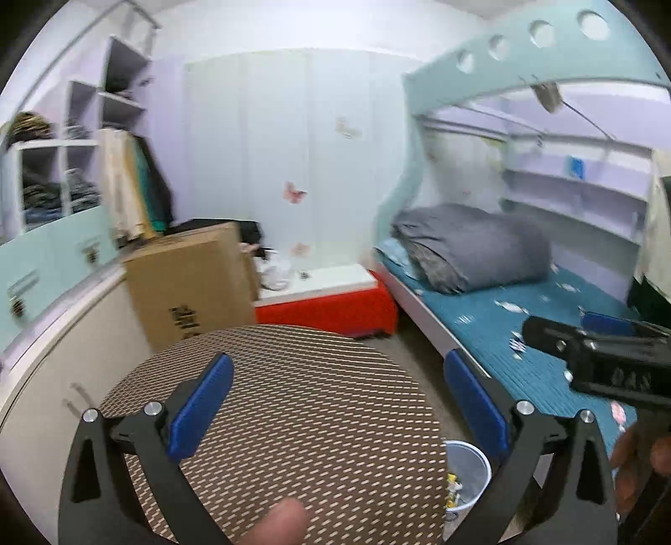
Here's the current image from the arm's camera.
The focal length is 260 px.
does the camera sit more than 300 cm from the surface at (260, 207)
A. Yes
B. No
B

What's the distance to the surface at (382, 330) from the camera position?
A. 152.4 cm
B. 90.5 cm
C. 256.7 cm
A

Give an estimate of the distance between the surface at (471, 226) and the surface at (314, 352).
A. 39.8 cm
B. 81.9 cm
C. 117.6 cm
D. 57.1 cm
C

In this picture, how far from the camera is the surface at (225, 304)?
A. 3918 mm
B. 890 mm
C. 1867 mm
B

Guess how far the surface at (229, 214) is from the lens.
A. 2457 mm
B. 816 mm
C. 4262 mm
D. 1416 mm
D

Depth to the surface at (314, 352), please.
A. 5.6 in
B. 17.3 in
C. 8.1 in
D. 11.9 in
B

